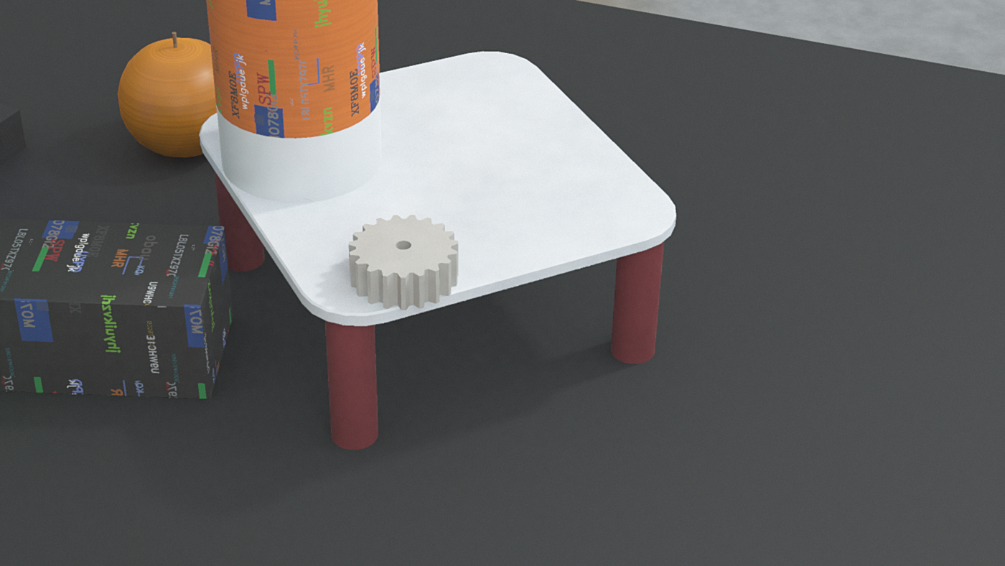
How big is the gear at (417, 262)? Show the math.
Actual size: about 5.4 cm
Opposite edges: (349, 262), (458, 262)
Size in pixels = 458 - 349 = 109 px
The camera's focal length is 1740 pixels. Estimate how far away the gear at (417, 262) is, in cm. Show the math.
Depth = focal length * actual size / size in pixels = 1740 * 5.4 / 109 = 86.2 cm
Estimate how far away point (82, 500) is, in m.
0.876
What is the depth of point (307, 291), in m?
0.865
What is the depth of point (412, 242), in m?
0.866
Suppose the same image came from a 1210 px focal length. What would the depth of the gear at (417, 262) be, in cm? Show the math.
Depth = focal length * actual size / size in pixels = 1210 * 5.4 / 109 = 59.9 cm
